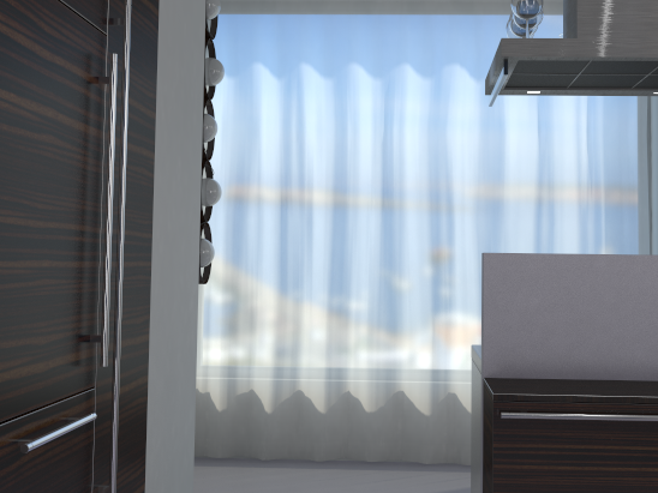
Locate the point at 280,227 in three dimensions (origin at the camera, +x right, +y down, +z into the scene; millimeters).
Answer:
(-310, -125, 6824)

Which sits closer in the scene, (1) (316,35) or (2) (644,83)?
(2) (644,83)

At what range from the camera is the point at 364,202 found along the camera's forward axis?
683 cm

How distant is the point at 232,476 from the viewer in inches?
250

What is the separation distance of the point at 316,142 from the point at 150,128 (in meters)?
3.32

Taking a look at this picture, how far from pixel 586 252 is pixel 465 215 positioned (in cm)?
80

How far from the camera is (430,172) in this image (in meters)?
6.77

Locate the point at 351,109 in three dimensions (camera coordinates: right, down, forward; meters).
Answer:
(0.14, -0.89, 6.86)

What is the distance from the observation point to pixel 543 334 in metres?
3.81

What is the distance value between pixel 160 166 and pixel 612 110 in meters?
3.70

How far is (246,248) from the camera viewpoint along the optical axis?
22.7 ft

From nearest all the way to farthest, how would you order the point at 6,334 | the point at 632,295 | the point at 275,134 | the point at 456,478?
the point at 6,334
the point at 632,295
the point at 456,478
the point at 275,134

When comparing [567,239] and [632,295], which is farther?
[567,239]

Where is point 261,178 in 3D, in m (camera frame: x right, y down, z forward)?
(-0.44, -0.45, 6.91)

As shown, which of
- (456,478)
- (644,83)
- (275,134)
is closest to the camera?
(644,83)

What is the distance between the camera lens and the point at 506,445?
3.35 metres

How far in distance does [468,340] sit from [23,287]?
4587 mm

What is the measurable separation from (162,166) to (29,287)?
1576 millimetres

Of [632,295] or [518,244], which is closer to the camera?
[632,295]

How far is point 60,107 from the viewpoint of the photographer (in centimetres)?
268

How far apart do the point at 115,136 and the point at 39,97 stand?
651 mm

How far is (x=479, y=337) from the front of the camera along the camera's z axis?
264 inches

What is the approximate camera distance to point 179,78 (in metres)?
4.27
